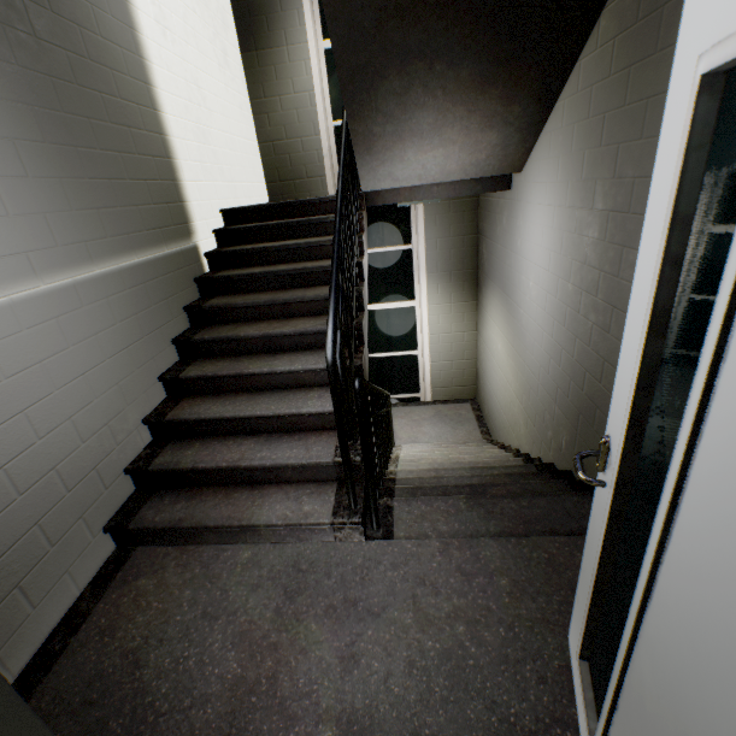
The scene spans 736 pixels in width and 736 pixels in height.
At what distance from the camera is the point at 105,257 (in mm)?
2369

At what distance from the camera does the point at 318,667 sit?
1596 mm

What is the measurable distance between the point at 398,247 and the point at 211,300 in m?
3.46

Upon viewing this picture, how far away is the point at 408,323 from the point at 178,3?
463 cm

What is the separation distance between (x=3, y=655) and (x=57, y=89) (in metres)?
2.81

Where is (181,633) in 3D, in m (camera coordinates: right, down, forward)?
(-0.87, 1.23, 1.78)

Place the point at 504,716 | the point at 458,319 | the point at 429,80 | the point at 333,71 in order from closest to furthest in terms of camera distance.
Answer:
the point at 504,716, the point at 429,80, the point at 333,71, the point at 458,319

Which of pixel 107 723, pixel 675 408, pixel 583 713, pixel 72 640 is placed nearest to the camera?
pixel 675 408

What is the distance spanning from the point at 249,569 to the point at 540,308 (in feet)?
9.78

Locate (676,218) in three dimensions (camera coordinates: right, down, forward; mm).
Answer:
(591, -287, 747)

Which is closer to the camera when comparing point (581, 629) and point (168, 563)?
point (581, 629)

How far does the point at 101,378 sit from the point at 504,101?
127 inches

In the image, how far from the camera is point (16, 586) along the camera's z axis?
1.70m

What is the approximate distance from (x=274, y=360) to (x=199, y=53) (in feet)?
11.0

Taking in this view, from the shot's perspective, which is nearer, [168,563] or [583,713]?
[583,713]

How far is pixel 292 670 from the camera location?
1597 mm

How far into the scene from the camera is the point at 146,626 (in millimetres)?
1825

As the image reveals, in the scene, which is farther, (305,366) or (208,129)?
(208,129)

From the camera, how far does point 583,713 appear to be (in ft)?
4.24

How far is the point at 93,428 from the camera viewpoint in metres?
2.18

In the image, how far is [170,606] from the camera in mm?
1909

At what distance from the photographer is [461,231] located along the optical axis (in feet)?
18.6

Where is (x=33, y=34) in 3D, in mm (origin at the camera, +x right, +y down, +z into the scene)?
(-1739, -1734, 1980)
